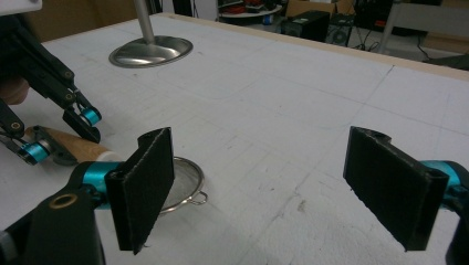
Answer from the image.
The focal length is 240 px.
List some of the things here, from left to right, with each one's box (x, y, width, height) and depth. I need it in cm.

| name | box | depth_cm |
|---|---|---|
| cardboard box | [23, 0, 113, 42] | 149.6 |
| round metal stand | [110, 0, 84, 68] | 41.6 |
| metal mesh strainer | [160, 157, 48, 57] | 19.4 |

